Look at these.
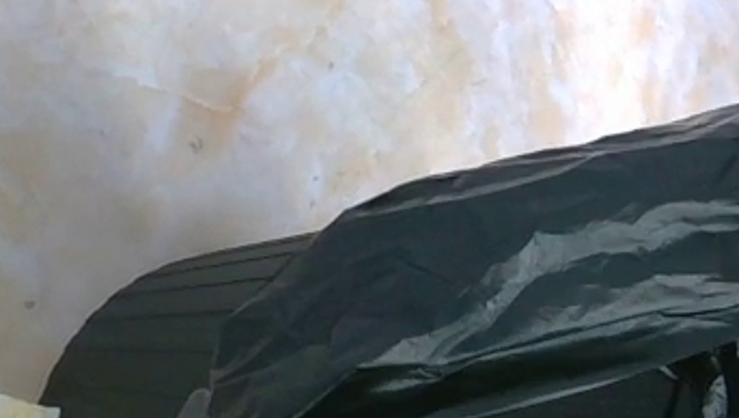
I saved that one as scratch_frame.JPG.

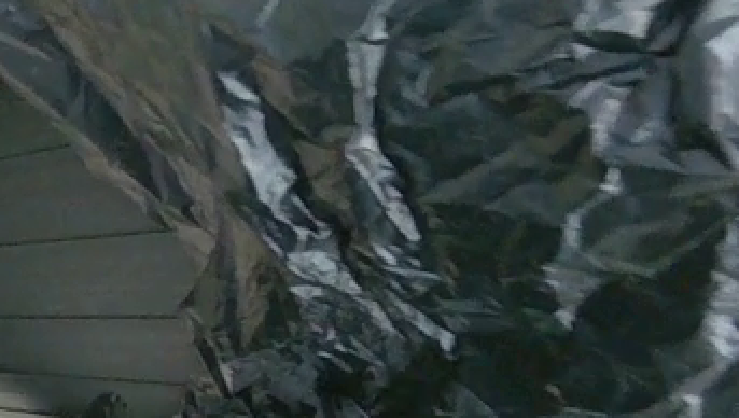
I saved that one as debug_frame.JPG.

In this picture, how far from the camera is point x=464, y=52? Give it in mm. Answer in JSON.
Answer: {"answer_mm": 107}
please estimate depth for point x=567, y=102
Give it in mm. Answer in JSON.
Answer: {"answer_mm": 108}
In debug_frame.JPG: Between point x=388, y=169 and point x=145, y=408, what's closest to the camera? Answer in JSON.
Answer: {"answer": "point x=388, y=169"}
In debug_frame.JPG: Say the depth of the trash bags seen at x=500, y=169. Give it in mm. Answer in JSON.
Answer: {"answer_mm": 113}
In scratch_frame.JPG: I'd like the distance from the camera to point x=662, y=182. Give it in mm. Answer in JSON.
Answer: {"answer_mm": 129}
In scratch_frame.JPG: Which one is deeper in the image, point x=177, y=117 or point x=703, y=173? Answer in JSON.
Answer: {"answer": "point x=177, y=117"}
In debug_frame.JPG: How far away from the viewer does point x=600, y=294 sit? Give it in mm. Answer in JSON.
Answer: {"answer_mm": 117}
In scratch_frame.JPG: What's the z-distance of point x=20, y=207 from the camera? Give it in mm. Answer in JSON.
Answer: {"answer_mm": 335}
